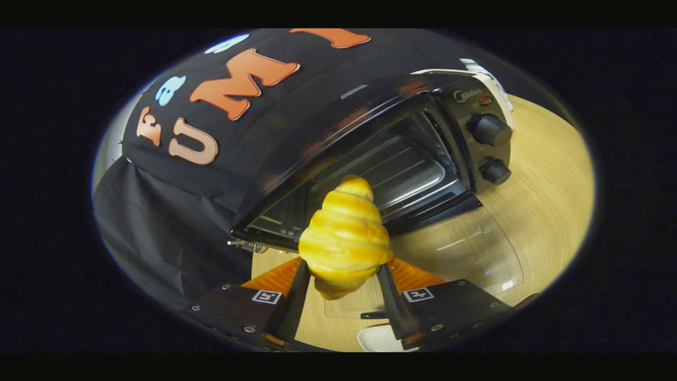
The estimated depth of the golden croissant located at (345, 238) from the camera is one hundred twelve millimetres.
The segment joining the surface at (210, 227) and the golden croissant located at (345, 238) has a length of one thousand two hundred sixty-seven millimetres.
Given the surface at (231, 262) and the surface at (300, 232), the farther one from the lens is the surface at (231, 262).
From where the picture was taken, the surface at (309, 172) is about one hundred fifty-five millimetres away.
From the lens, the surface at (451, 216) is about two hundred sixteen millimetres away.
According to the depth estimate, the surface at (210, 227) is nine hundred forty-one millimetres from the camera.
